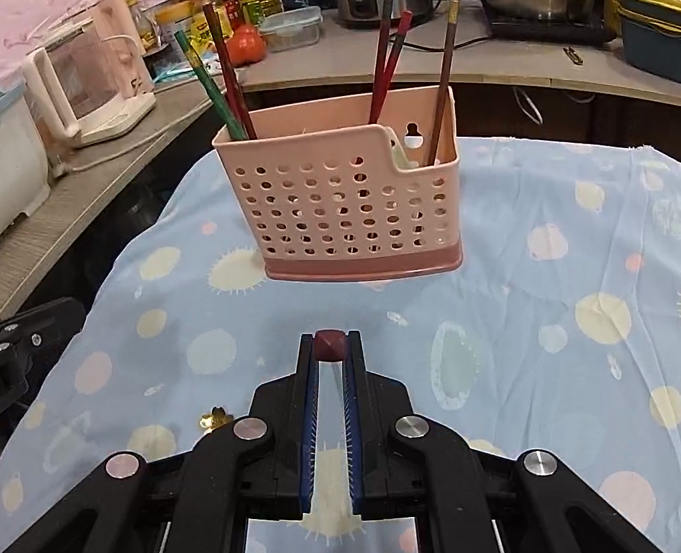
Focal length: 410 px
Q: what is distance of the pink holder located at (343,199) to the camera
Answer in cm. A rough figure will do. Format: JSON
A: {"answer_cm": 31}
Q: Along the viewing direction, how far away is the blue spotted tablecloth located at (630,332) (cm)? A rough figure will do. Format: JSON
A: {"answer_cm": 27}
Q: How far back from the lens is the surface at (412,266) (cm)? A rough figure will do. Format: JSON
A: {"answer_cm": 36}
